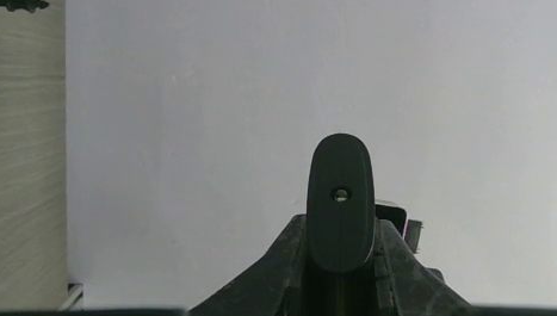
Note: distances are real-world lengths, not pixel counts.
Based on this photo, what's the distance between point column 160, row 153 and point column 493, row 270? 54 cm
How much distance lies between point column 348, row 94 and point column 70, row 265, point to point? 47 cm
Could you estimate how far point column 160, row 153 is from the camera? 75 cm
How far back from the lens is point column 493, row 270? 79 cm
distance from camera to point column 210, row 123? 74 cm
